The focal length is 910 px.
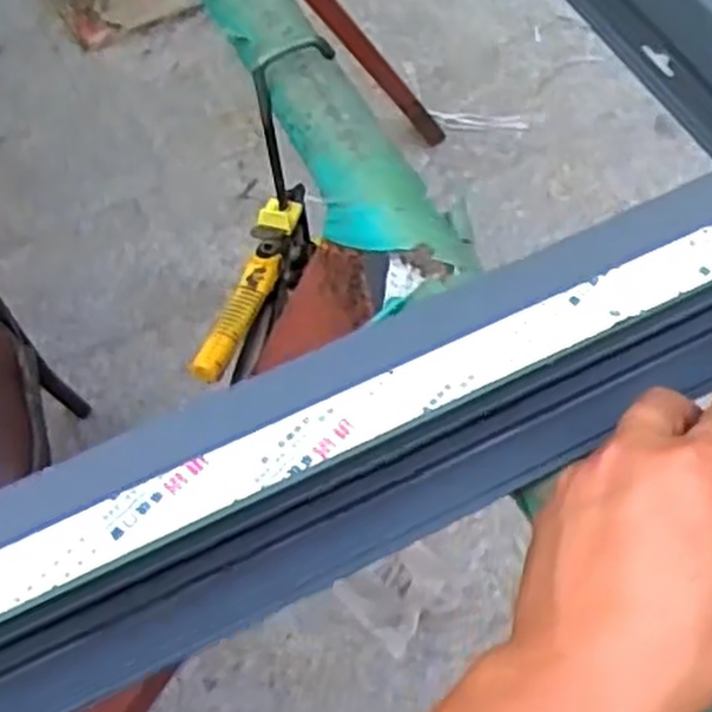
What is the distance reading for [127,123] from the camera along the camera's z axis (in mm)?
1904

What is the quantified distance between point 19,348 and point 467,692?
3.294 feet

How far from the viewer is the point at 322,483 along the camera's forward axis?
37.4cm

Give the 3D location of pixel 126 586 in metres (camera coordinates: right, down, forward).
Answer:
(-0.093, 0.093, 0.366)

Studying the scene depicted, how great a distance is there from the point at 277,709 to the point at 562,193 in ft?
3.766

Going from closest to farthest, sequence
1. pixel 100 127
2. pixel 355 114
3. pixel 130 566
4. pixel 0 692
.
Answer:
1. pixel 130 566
2. pixel 0 692
3. pixel 355 114
4. pixel 100 127

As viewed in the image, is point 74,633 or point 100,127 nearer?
point 74,633

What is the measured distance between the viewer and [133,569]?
0.359 metres

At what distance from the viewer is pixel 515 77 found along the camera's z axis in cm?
210.0

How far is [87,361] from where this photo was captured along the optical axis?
1601 millimetres

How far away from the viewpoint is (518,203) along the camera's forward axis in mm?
1943

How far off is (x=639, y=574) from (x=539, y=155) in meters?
1.714

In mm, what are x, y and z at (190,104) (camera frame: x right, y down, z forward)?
(-381, -579, 2099)

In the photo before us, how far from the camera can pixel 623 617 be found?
1.062ft

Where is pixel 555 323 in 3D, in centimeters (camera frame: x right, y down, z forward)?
(8.5, -1.4, 39.1)

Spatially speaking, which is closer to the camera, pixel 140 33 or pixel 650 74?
pixel 650 74

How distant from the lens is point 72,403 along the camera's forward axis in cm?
147.3

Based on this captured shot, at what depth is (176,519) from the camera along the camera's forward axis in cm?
35.5

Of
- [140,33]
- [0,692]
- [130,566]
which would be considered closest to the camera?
[130,566]

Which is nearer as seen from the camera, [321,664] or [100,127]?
[321,664]

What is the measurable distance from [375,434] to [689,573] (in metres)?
0.128

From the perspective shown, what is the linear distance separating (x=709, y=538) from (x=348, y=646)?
1164 millimetres

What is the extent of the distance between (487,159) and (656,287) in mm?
1571
